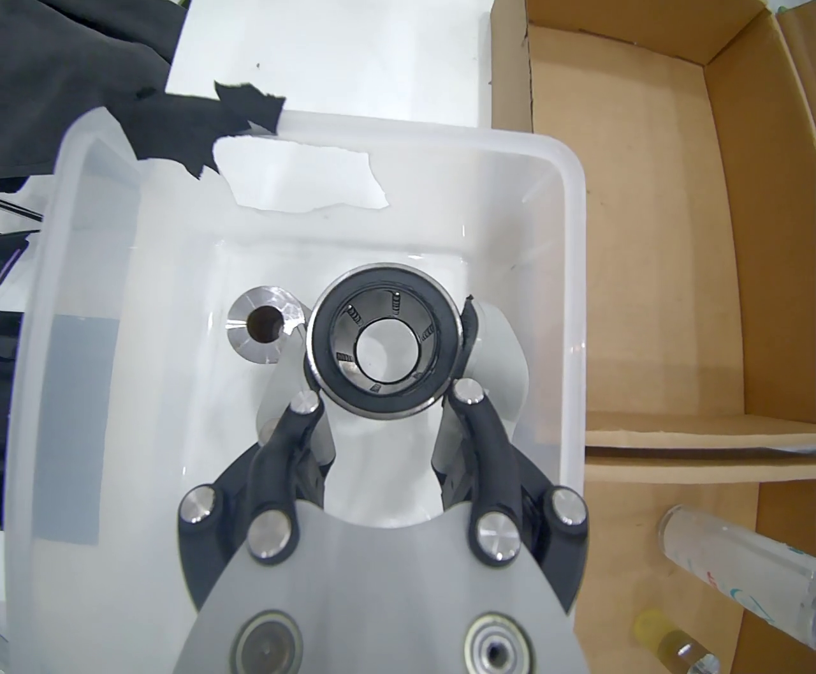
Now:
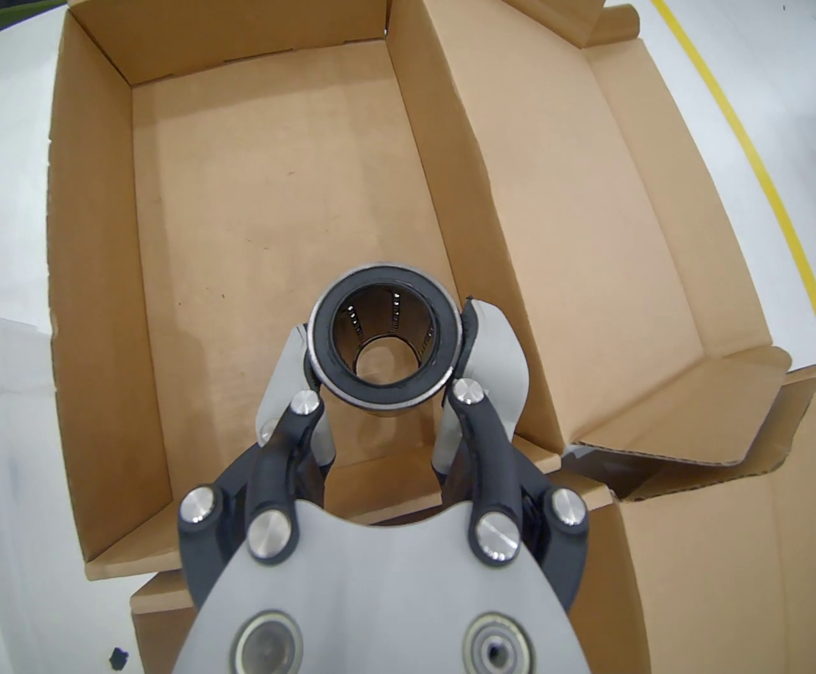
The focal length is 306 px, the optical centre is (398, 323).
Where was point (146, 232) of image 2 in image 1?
hidden
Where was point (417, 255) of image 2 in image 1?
[716, 254]
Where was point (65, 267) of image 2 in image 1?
hidden
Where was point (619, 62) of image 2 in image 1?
out of view
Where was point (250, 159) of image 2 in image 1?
[598, 123]
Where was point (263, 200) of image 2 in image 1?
[606, 162]
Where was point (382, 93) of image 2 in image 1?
[701, 110]
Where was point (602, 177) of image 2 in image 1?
out of view
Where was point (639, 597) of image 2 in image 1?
out of view
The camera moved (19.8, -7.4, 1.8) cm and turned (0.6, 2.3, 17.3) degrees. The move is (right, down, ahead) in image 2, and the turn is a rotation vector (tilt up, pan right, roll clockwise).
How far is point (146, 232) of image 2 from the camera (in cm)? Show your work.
Same point in image 1: hidden, so can't triangulate
Estimated depth ≈ 20.0 cm
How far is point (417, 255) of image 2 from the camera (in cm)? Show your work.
Same point in image 1: (716, 254)
Lens distortion: too large to triangulate
Estimated depth ≈ 20.8 cm
